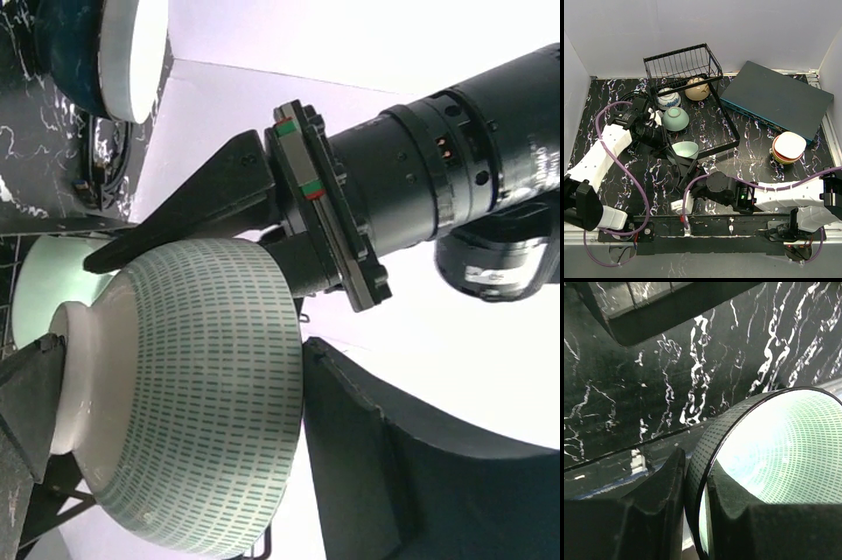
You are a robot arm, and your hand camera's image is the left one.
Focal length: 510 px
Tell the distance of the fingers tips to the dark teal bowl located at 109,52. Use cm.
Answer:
28.5 cm
